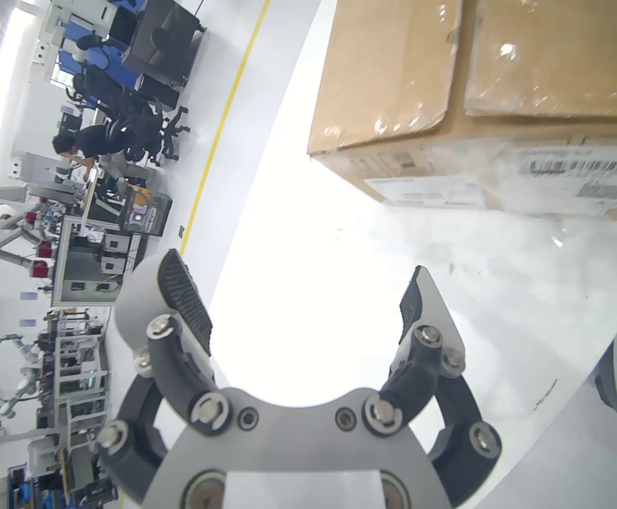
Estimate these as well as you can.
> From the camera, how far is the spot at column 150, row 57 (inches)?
101.2 inches
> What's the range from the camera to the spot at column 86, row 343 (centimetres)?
418.2 centimetres
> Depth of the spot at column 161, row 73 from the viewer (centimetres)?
271.4 centimetres
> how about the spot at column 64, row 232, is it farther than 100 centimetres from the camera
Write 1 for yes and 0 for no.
1
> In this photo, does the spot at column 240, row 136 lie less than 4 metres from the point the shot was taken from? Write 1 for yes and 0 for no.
1
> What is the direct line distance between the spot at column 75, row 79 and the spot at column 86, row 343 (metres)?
4.514 metres
